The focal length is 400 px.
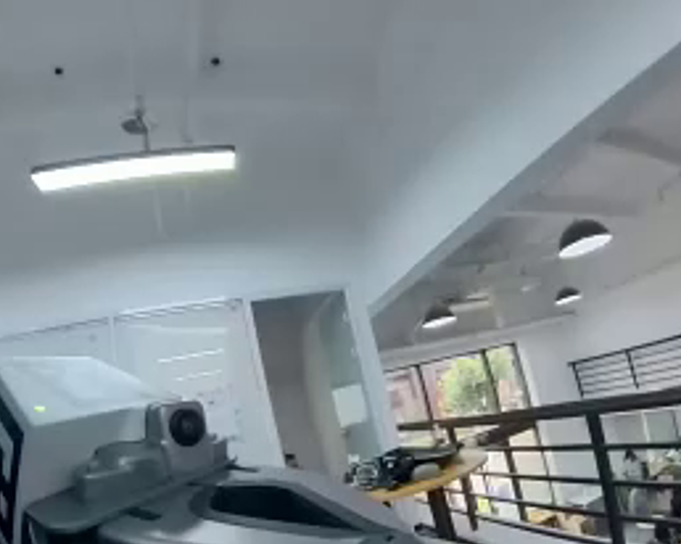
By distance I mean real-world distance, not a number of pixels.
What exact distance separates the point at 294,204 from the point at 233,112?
1.050 metres

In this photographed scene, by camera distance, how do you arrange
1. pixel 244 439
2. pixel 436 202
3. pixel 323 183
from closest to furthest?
pixel 436 202 < pixel 244 439 < pixel 323 183

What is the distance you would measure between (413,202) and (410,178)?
0.593 feet

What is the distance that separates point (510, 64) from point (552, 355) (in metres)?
7.117

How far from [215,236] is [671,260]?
6763mm

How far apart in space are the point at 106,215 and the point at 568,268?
7.045m

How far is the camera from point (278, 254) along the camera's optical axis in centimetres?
369.6

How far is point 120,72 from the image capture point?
2.648 meters

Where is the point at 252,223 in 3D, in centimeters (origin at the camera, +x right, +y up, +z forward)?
(-81.3, 45.6, 373.7)

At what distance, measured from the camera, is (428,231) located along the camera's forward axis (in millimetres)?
2771

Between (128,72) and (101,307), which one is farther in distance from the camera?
(101,307)

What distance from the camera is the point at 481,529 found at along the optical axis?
240.0 cm

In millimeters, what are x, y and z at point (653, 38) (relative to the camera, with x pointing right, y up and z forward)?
(1112, 936, 1168)

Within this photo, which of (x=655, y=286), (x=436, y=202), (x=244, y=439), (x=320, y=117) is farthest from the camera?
(x=655, y=286)

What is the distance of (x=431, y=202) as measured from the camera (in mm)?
2718

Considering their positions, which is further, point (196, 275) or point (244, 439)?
point (196, 275)

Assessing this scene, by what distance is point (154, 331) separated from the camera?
10.394 ft

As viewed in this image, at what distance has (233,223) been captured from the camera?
12.099 feet

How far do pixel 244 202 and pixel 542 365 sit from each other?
6570mm

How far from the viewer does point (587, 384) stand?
6.972m

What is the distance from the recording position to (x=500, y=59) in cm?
200.4

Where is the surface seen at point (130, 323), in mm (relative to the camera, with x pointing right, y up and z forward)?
(-1728, -374, 3139)

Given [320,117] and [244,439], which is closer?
[244,439]
